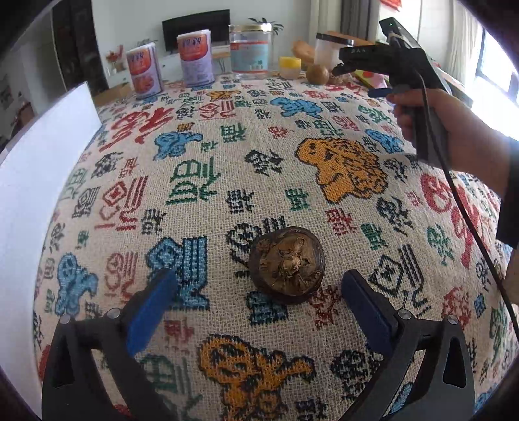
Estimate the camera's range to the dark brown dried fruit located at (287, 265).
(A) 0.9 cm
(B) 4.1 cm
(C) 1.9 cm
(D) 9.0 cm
D
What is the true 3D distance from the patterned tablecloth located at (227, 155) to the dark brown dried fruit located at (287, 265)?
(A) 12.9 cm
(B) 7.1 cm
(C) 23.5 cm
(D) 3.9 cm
A
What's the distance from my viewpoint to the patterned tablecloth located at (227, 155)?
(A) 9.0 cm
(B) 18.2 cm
B
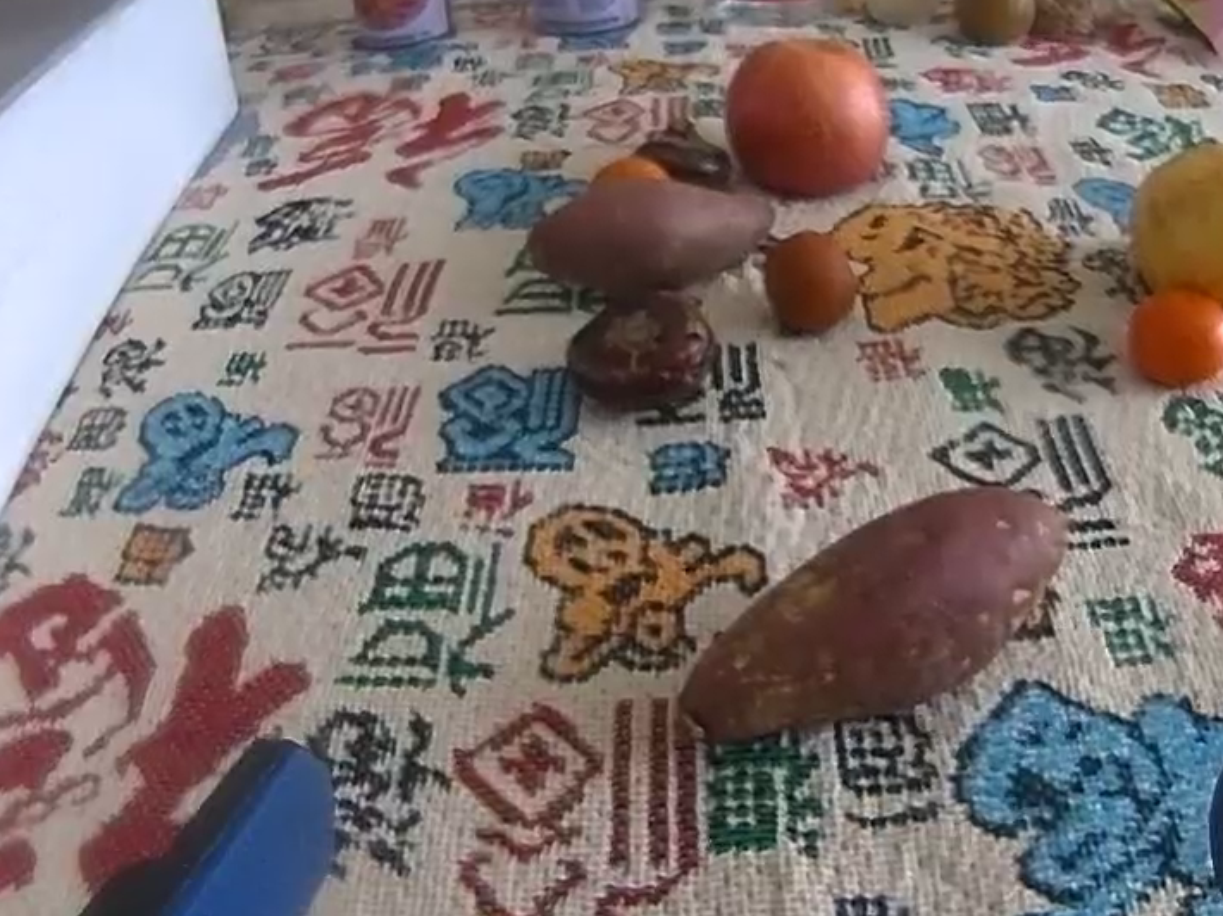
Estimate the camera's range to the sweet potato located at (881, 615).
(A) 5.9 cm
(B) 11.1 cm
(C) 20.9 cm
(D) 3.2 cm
C
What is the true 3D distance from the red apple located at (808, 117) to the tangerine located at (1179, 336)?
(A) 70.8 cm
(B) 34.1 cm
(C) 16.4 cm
C
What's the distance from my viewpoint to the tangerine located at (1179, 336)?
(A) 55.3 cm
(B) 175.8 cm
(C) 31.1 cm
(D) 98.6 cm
C
